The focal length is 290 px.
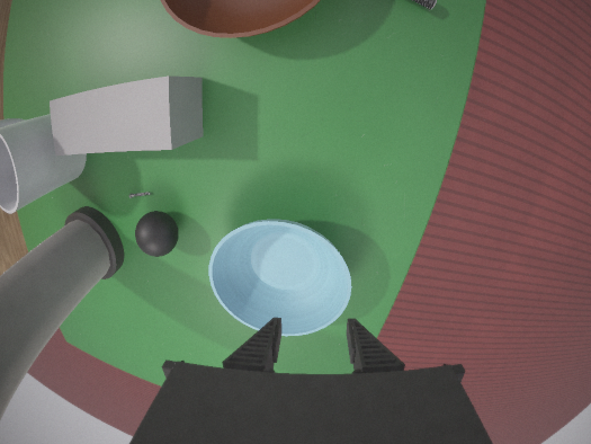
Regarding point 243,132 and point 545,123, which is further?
point 545,123

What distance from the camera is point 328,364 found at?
13.13 inches

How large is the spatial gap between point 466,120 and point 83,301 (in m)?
1.164

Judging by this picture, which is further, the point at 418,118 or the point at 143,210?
the point at 143,210

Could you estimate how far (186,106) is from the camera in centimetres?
18.9

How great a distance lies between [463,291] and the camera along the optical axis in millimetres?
1158

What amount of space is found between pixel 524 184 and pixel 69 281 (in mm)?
1355

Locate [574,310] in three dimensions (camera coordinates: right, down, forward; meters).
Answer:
(1.772, 0.579, 1.147)

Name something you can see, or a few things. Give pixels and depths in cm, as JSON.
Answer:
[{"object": "block", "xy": [130, 116], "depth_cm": 17.2}, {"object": "ball", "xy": [157, 233], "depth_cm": 23.1}, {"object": "bowl", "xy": [280, 276], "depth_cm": 27.4}, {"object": "mug", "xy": [27, 161], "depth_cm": 16.8}]

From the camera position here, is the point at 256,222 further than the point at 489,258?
No

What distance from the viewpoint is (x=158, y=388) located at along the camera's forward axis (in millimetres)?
1914

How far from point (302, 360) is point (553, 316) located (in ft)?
5.952

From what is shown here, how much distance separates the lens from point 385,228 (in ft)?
0.797

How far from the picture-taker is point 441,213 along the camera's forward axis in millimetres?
1012

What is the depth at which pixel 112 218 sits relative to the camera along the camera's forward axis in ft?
0.906

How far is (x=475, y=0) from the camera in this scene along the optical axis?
0.147 meters

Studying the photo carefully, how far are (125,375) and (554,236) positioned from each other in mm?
3138

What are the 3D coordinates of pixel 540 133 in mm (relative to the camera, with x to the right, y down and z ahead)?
(966, -352, 803)
